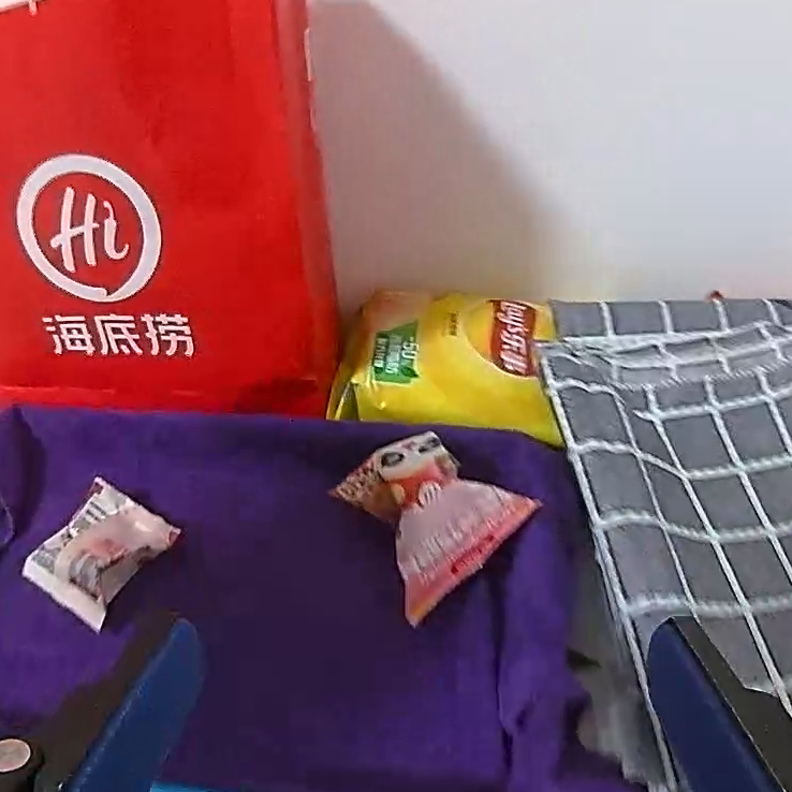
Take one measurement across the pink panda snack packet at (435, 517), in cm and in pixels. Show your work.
True size: about 7.5 cm
Edges: (377, 450), (480, 569)
Size in the image = sqrt((480 - 377)^2 + (569 - 450)^2) = 157 px
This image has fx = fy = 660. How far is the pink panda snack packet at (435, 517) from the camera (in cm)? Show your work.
Depth = focal length * true size / size in the image = 660 * 7.5 / 157 = 31.5 cm
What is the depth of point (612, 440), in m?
0.317
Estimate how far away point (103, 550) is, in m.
0.304
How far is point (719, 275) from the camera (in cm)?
43.8
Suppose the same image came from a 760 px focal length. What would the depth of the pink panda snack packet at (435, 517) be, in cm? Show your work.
Depth = focal length * true size / size in the image = 760 * 7.5 / 157 = 36.3 cm
